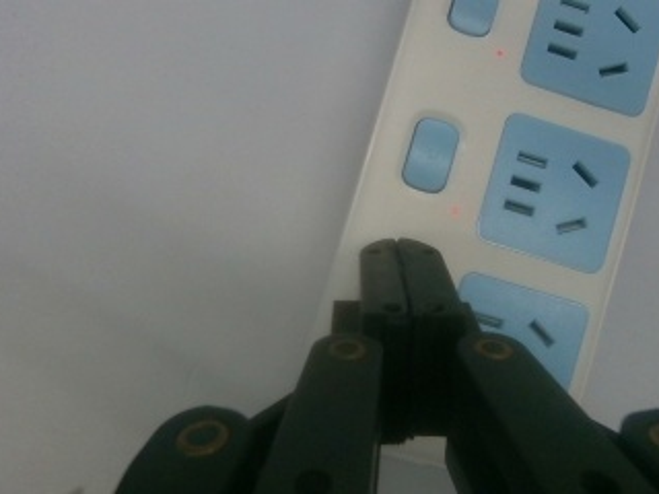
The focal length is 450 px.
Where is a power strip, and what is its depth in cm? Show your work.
Position in the image: (497, 196)
Edges: (373, 135), (633, 206)
Span in pixels = √((633 − 373)² + (206 − 135)²) = 270 px
Actual span ≈ 7.1 cm
Distance from the camera = focal length × actual span / span in pixels = 450 × 7.1 / 270 = 11.8 cm
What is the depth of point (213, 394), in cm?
13.9
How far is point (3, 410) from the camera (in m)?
0.135
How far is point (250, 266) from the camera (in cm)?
14.0
